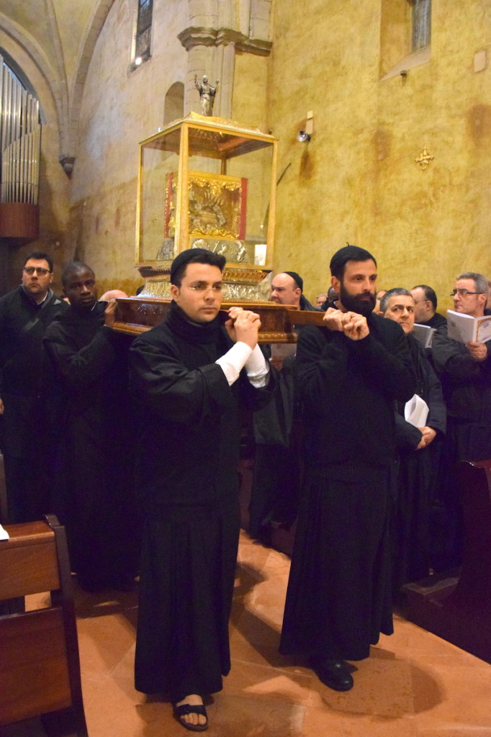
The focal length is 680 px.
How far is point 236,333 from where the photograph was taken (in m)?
2.52

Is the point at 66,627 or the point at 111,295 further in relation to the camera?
the point at 111,295

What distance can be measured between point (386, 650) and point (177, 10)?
31.4ft

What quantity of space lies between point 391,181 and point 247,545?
3998mm

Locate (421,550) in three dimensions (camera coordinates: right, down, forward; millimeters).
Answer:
(960, 992, 3715)

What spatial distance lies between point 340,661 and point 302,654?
0.24m

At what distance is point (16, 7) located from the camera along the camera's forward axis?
47.1 ft

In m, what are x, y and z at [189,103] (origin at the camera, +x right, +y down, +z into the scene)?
(-0.70, -3.35, 8.59)

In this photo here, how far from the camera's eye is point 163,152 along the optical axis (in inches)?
138

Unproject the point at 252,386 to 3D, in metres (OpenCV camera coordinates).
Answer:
(0.03, 0.07, 2.68)

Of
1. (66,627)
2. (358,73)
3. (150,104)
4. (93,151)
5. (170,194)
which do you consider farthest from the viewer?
(93,151)

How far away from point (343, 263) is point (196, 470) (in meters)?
1.03

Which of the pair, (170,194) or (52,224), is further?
(52,224)

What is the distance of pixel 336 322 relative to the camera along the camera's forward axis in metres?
2.61

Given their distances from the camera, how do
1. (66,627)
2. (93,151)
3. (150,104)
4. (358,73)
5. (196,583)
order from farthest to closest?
(93,151), (150,104), (358,73), (196,583), (66,627)

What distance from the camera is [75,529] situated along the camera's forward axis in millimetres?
3781

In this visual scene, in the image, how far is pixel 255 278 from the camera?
3312 mm

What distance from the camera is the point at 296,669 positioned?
3.01 m

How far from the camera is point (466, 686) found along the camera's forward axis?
291 centimetres

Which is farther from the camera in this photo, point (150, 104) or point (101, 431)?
point (150, 104)

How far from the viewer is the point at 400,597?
148 inches

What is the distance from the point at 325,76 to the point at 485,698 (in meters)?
6.57

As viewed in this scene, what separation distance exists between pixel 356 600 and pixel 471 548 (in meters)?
0.77
